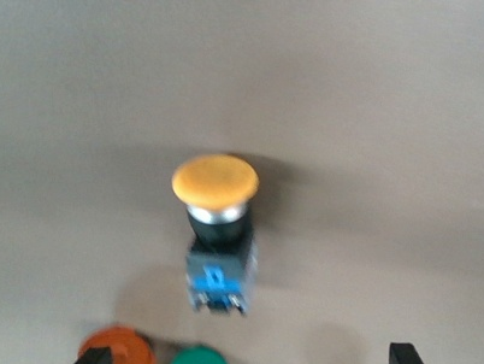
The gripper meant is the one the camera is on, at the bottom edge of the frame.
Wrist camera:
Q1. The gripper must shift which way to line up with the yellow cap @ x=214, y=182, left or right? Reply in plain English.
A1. Left, that's it.

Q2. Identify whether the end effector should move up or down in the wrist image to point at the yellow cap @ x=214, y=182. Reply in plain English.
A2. It has to go up to point at the yellow cap @ x=214, y=182.

